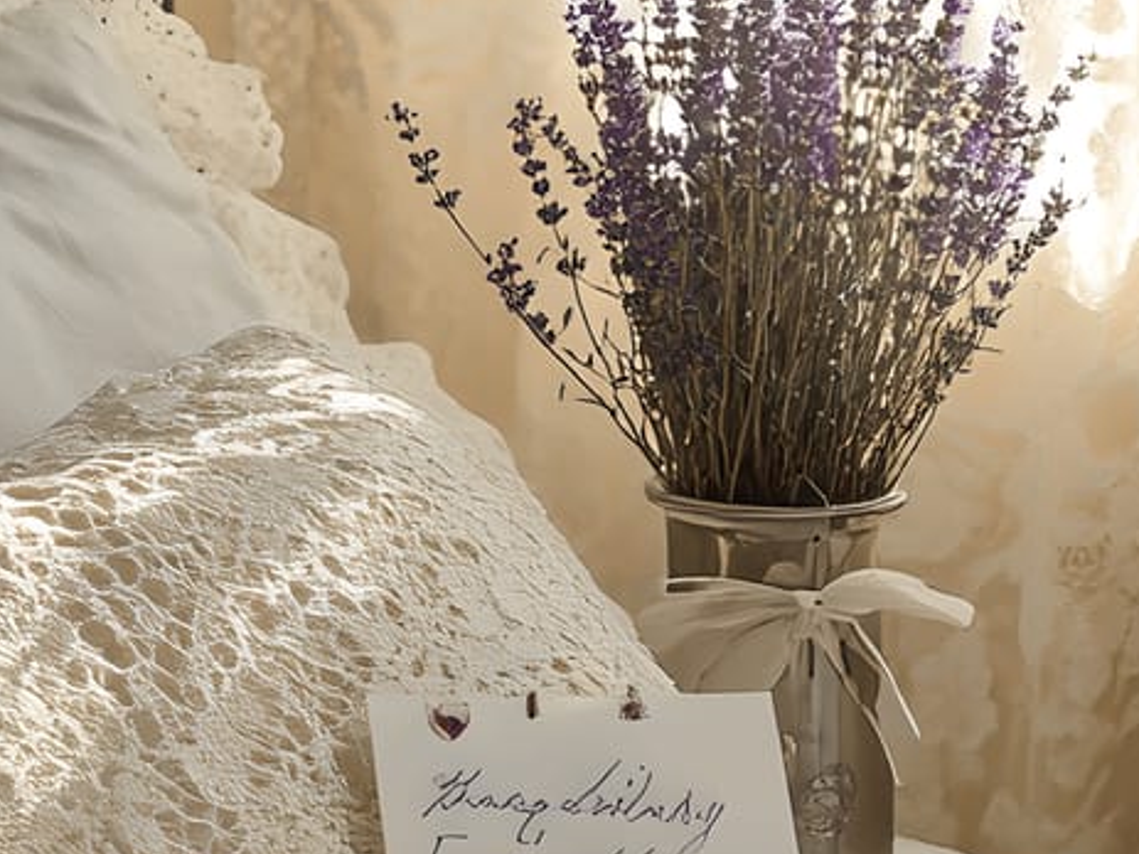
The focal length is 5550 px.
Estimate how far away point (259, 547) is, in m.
1.875
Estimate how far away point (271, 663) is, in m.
1.846
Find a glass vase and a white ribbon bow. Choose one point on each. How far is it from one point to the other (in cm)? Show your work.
Glass vase: pixel (815, 705), depth ≈ 207.1 cm
White ribbon bow: pixel (788, 631), depth ≈ 206.8 cm
Offset across the image ≈ 2.9 cm
Depth offset = 207.1 - 206.8 = 0.3 cm
Total distance = √(offset across the image² + depth offset²) = √(2.9² + 0.3²) = 2.9 cm
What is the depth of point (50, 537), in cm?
184.5
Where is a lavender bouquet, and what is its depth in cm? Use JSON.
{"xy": [778, 195], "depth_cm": 208.4}
